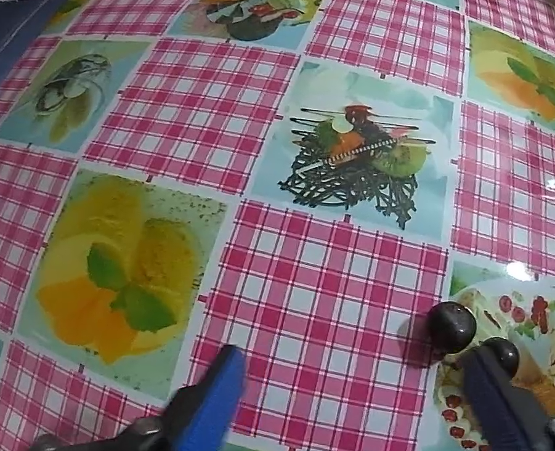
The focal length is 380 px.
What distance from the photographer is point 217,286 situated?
0.195 metres

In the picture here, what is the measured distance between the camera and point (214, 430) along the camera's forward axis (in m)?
0.085

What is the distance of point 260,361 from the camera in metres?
0.178

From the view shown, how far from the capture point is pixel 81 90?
0.259m

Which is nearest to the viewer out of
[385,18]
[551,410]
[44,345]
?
[551,410]

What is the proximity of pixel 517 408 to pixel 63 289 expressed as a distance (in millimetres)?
224

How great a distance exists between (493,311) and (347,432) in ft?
0.341

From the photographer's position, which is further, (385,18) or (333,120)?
(385,18)

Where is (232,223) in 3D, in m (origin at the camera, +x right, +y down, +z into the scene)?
(-0.025, -0.001, 0.208)

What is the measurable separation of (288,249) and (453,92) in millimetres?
169

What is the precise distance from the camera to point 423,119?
0.234 metres

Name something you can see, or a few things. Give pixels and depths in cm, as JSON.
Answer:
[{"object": "desk", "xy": [320, 284], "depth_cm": 19.3}]

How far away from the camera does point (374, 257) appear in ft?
0.644

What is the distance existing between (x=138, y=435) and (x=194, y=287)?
12.5cm

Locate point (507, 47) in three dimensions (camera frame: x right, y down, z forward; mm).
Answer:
(196, -166, 265)

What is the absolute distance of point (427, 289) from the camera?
188mm

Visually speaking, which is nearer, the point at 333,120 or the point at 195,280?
the point at 195,280

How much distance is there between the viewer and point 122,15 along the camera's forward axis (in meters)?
0.292
